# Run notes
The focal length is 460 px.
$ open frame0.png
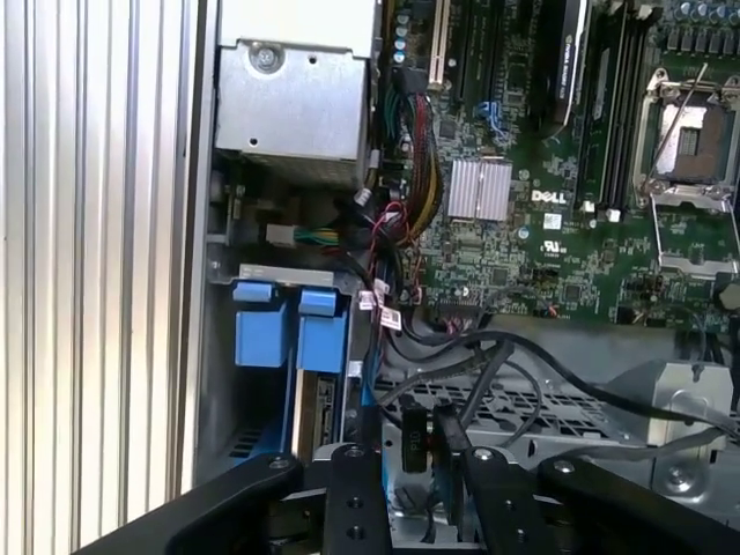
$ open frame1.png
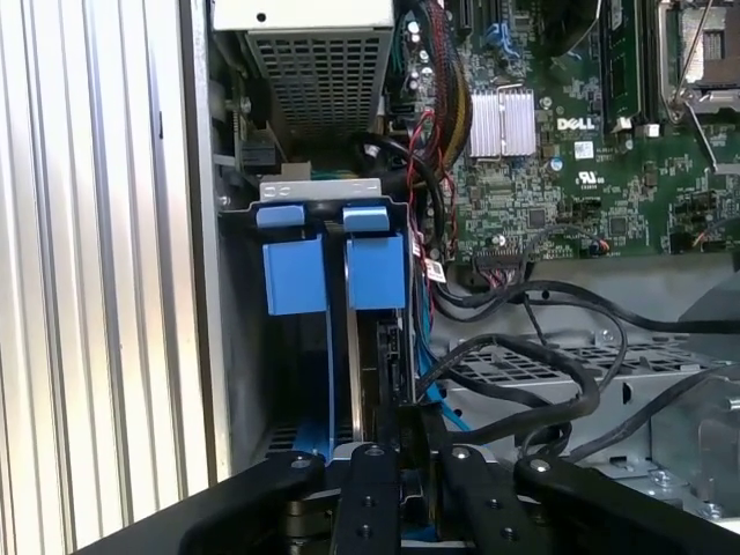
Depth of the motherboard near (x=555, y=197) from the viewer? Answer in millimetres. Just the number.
311
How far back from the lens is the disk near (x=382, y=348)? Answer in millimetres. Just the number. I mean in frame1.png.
176
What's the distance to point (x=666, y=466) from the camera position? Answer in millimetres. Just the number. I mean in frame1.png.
223
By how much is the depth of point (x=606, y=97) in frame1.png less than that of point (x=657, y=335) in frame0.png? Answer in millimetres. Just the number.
61
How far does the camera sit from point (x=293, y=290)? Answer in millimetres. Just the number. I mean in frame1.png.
167
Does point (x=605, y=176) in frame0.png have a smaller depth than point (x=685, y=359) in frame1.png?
No
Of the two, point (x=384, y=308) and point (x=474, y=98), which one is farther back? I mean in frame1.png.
point (x=474, y=98)
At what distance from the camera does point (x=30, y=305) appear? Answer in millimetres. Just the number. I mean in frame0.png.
360
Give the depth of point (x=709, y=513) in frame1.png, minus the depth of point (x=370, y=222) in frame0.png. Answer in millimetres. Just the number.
-92
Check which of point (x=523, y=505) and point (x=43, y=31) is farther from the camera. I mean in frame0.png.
point (x=43, y=31)
